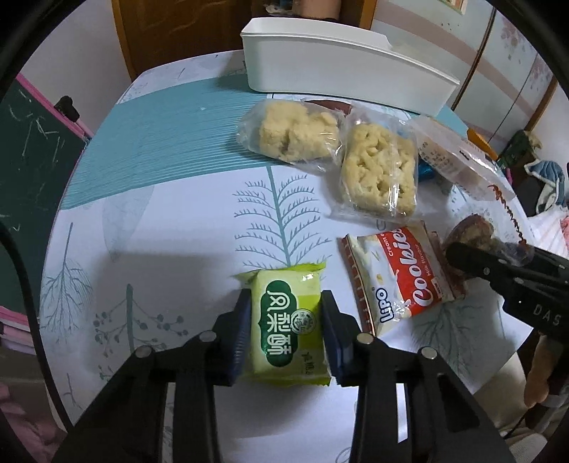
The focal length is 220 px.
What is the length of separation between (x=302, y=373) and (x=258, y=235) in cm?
9.0

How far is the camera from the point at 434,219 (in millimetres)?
161

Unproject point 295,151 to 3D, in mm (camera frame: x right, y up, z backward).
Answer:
(10, 70, -160)

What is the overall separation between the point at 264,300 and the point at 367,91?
0.932ft

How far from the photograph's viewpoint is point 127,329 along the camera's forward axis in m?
0.112

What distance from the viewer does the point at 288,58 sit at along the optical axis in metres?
0.185

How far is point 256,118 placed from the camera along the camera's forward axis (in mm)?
162

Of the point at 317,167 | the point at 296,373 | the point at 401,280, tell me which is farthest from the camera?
the point at 317,167

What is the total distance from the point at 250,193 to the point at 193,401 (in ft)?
0.462

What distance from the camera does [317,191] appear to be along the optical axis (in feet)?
0.542

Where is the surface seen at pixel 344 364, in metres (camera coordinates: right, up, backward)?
(0.022, -0.043, -0.066)

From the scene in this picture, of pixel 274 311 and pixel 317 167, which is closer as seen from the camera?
pixel 274 311

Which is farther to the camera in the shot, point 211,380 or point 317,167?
point 317,167

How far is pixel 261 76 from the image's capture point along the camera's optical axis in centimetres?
20.7

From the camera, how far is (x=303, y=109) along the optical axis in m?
0.167

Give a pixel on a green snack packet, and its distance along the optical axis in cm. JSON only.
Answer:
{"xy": [288, 328], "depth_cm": 10.1}

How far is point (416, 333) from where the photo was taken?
0.120 metres

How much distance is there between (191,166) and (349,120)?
144 mm
